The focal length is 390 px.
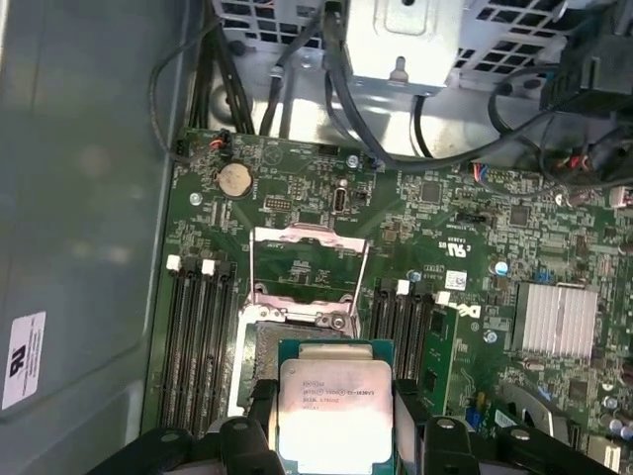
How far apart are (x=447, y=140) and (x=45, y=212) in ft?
0.75

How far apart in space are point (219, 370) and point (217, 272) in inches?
2.45

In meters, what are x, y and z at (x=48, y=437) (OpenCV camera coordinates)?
(-0.105, 0.078, 0.154)

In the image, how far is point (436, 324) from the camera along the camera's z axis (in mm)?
229

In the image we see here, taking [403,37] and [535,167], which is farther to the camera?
[535,167]

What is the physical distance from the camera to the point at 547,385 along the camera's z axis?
0.813 ft

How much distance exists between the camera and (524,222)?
248 millimetres

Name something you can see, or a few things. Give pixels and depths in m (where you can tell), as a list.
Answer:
- thin locking lever [251,267]
- chip [331,410]: 0.146 m
- cpu cover [298,235]: 0.244 m

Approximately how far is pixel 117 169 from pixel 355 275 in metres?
0.14

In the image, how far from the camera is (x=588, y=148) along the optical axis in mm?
237

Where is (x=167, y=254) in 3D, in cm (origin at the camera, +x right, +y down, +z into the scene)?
(-9.1, 0.8, 24.4)

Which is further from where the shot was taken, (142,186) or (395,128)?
(395,128)

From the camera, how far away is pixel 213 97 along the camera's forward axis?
261 millimetres

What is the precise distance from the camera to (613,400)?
0.811 ft

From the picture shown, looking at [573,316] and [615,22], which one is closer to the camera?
[615,22]

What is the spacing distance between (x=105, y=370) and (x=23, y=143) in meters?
0.12

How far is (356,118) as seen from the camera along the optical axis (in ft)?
0.63

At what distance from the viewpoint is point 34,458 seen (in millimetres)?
147
